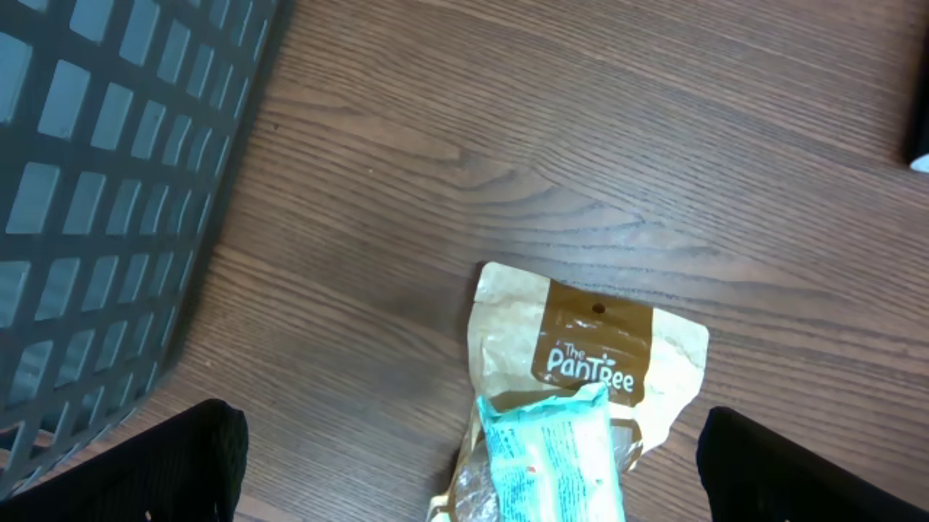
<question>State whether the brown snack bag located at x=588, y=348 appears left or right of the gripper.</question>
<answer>Right.</answer>
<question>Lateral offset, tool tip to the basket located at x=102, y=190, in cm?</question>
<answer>14.2 cm to the left.</answer>
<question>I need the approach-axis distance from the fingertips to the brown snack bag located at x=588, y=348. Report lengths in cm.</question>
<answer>Roughly 16.1 cm.</answer>
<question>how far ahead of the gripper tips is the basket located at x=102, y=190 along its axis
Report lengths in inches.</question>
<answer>Roughly 4.1 in.</answer>
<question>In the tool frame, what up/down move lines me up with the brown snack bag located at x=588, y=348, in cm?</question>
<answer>9.9 cm down.</answer>
